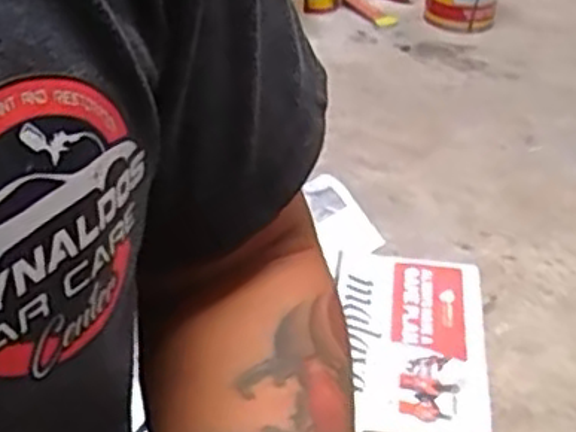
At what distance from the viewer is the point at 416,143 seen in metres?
1.449

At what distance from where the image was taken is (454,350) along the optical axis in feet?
3.446

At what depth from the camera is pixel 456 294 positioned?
3.697 ft

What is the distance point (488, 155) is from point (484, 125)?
0.110 meters

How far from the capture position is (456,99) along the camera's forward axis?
1.569m

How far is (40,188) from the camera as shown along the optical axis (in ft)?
0.660

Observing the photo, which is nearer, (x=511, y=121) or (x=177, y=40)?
(x=177, y=40)

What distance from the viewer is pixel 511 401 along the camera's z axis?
3.216 ft

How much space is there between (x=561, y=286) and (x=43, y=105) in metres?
1.048

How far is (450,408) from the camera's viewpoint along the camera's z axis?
969mm

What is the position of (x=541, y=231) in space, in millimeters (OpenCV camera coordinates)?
(386, 24, 1266)

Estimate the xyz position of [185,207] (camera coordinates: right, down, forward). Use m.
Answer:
(-0.035, -0.003, 0.293)

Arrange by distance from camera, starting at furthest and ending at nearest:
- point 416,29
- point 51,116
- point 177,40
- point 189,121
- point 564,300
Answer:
point 416,29 > point 564,300 > point 189,121 > point 177,40 > point 51,116

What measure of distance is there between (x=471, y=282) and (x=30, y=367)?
0.993 m

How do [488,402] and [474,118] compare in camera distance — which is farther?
[474,118]

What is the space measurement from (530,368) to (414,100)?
698mm

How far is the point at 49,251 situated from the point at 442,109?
55.34 inches

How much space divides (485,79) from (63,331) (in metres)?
1.474

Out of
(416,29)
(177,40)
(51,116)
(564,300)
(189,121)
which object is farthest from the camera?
(416,29)

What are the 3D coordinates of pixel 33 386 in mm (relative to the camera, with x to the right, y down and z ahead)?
(-63, 43, 215)

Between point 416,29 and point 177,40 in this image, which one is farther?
point 416,29

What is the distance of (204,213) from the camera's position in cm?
29.9

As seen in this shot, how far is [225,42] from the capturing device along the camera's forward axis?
0.883 ft
